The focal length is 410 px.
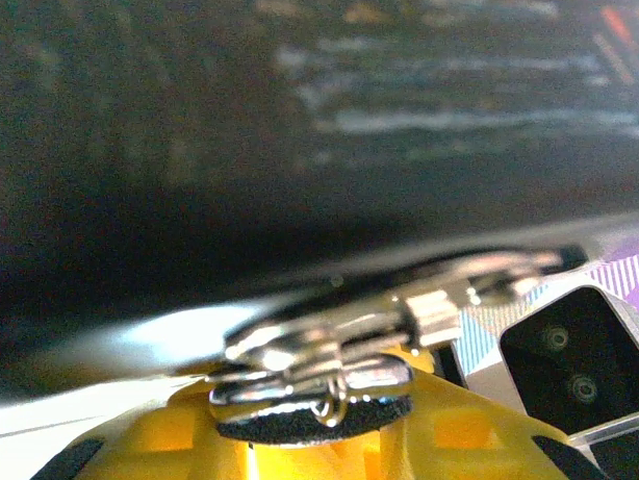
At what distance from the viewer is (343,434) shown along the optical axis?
6.8 cm

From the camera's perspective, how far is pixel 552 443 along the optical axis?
6.1cm

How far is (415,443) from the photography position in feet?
0.20

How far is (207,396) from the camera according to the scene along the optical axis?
7.5 centimetres

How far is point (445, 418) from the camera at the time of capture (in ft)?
0.23

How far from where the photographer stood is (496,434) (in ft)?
0.21

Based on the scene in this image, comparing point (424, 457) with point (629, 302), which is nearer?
point (424, 457)

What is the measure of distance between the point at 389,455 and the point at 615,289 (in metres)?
0.72

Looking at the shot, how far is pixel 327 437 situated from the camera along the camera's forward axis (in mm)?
68

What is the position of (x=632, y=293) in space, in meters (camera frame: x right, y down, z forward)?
(0.473, 0.080, 0.622)

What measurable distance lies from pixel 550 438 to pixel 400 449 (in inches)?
0.90

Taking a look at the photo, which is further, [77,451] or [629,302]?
[629,302]

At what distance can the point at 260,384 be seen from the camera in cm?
6.6

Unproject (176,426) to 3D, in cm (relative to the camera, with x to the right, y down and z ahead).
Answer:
(-2.4, 3.2, 6.9)
